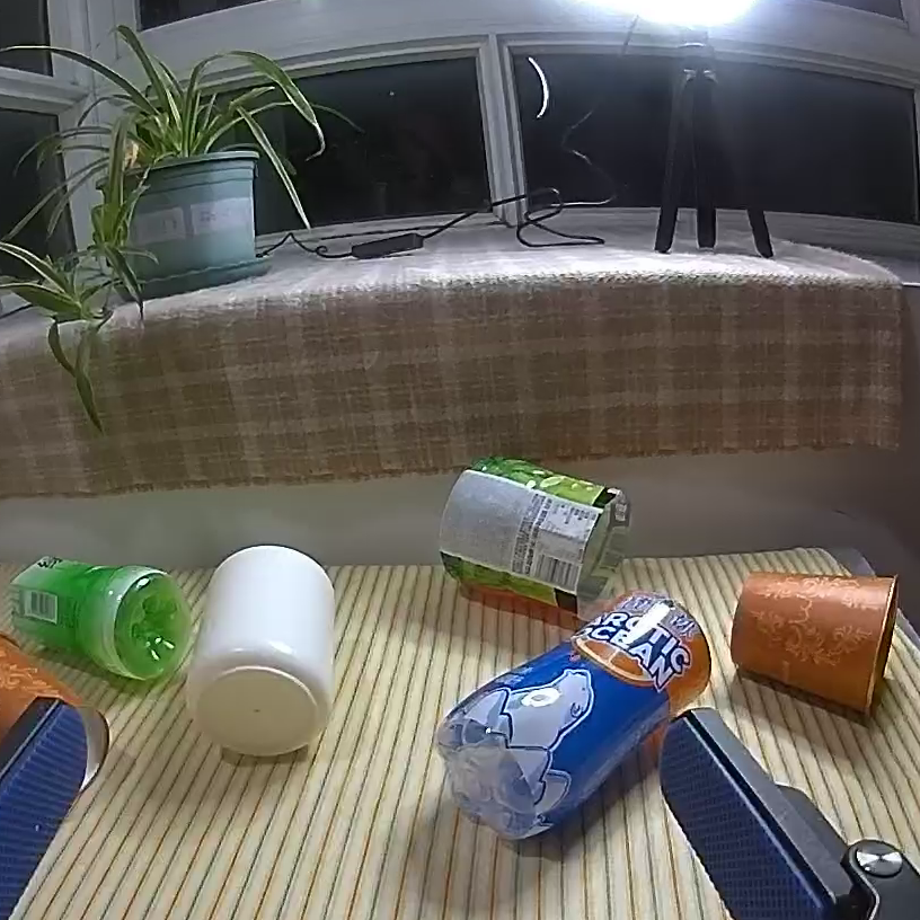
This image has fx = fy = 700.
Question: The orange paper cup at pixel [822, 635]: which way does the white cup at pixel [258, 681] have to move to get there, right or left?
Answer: right

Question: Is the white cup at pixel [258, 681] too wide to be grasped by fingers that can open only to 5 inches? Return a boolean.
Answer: false

